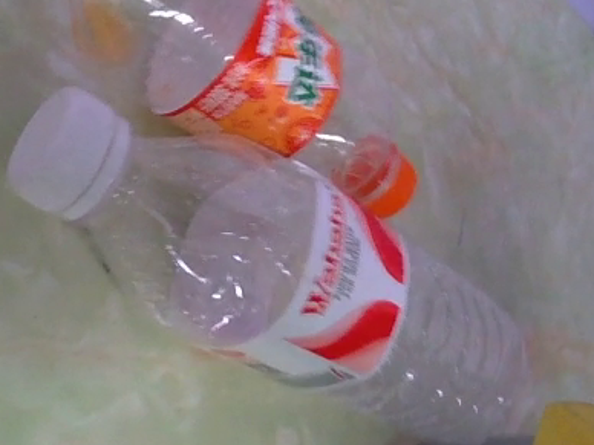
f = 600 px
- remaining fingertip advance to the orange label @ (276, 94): 4 in
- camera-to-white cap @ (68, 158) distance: 6 in
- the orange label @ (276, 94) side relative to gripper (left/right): Right
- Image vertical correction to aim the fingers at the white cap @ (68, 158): Up
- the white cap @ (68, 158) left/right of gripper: Left
